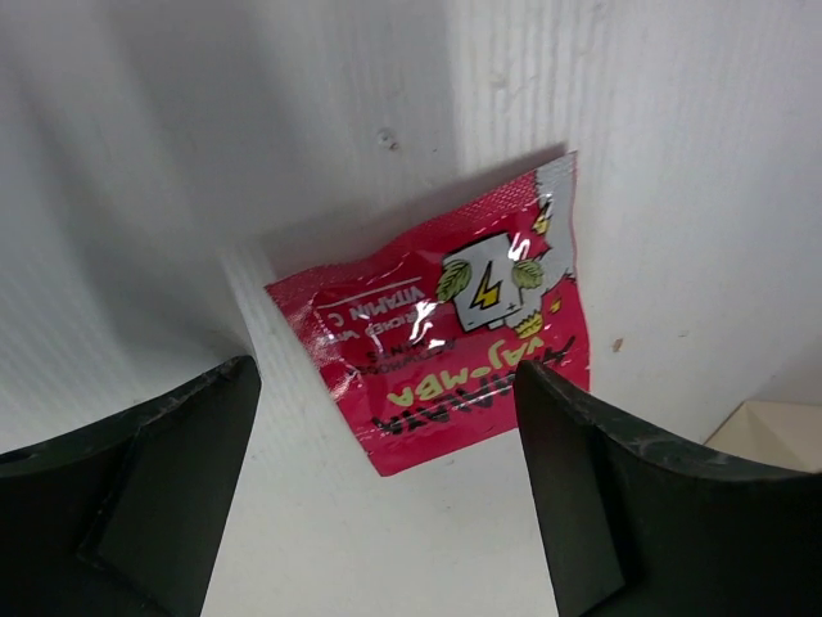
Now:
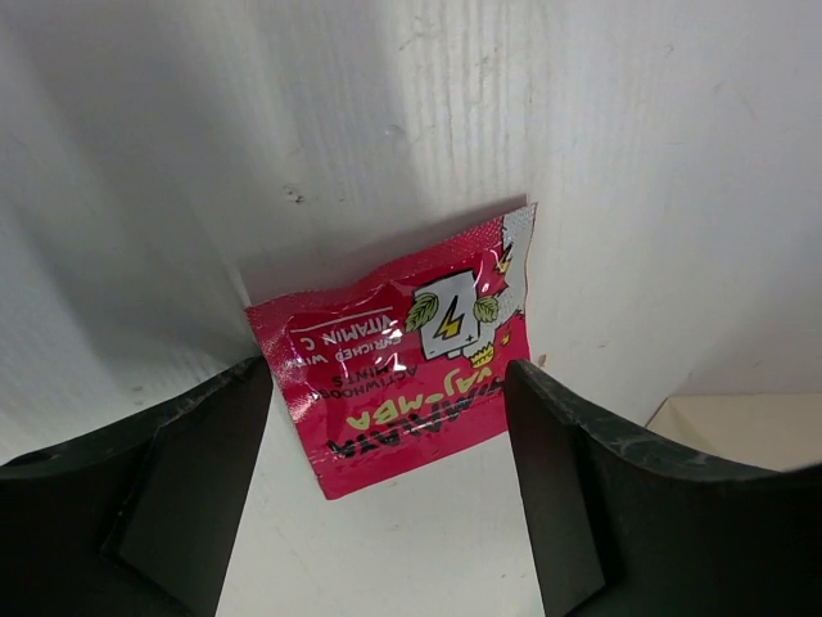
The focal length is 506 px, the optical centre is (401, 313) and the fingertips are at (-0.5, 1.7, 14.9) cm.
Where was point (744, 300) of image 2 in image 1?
out of view
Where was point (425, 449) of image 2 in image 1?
[478, 425]
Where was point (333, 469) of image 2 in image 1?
[382, 446]
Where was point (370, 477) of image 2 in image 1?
[422, 454]
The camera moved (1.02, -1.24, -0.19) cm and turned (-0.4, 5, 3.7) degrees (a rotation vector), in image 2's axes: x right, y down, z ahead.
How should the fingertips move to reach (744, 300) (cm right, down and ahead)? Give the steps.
Same point in image 1: out of view, so can't triangulate
Depth by eye ≈ 22.7 cm
Right of the camera ≈ 15.6 cm
Down from the camera ≈ -0.6 cm
From the fingertips = (right, down, depth) − fingertips = (15.6, -0.6, 22.7) − (-0.5, 1.7, 14.9) = (16.1, -2.3, 7.8) cm
Is that point where the fingertips would close? no
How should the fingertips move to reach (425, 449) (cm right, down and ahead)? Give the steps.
Same point in image 1: (478, 425)
Lens distortion: small
Without the rotation = (478, 425) rotated by (0.4, -5, -3.7) degrees = (440, 416)
Disparity in y = 416 − 449 = -33 px
Pixels from centre = 416 − 313 = 103 px
Depth = (focal length × move down − pixels from centre × move ahead) ÷ disparity = (506 × (-1.24) − 103 × (-0.19)) ÷ (-33) = (-627.44 − (-19.57)) ÷ (-33) = -607.87 ÷ (-33) = 18.4 cm
Right of the camera = (x − centre x) × depth ÷ focal length = (425 − 401) × 18.4 ÷ 506 = 0.9 cm
Down from the camera = (y − centre y) × depth ÷ focal length = (449 − 313) × 18.4 ÷ 506 = 4.9 cm
From the fingertips = (right, down, depth) − fingertips = (0.9, 4.9, 18.4) − (-0.5, 1.7, 14.9) = (1.4, 3.2, 3.5) cm
Is that point where the fingertips would close? no
